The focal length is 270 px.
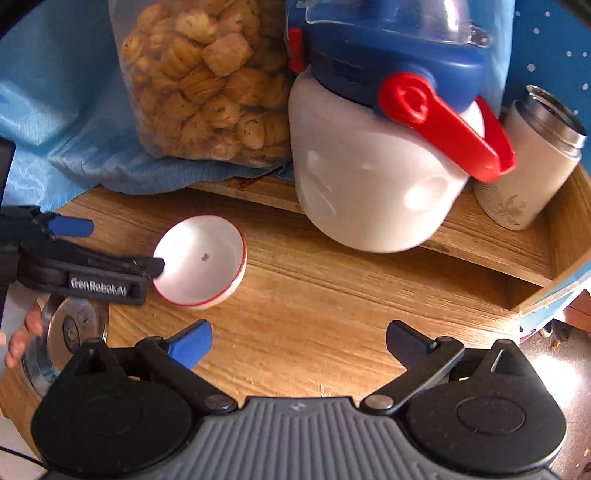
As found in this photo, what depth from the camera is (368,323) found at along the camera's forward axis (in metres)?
0.221

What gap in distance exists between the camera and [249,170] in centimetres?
21.5

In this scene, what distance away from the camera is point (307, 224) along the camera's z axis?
0.275 meters

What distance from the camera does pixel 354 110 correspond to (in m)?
0.101

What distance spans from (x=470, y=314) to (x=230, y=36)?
29.4 cm

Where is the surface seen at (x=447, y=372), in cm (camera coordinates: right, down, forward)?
(4.7, 3.6, 7.1)

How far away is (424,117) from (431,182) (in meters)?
0.038

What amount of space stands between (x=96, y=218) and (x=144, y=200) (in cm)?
8.3

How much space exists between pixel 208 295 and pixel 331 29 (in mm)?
213

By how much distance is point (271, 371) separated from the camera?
20.4 centimetres

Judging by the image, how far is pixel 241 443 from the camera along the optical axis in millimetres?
43

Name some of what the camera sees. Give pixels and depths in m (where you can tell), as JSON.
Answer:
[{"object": "bowl", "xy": [204, 259], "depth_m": 0.250}, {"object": "white steel-rimmed flask", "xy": [532, 162]}]

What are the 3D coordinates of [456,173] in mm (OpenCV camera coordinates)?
(72, -38, 107)

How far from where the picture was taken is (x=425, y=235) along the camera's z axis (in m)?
0.163

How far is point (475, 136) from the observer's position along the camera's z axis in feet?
0.269

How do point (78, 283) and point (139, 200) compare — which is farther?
point (139, 200)

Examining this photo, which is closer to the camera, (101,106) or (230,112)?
(230,112)
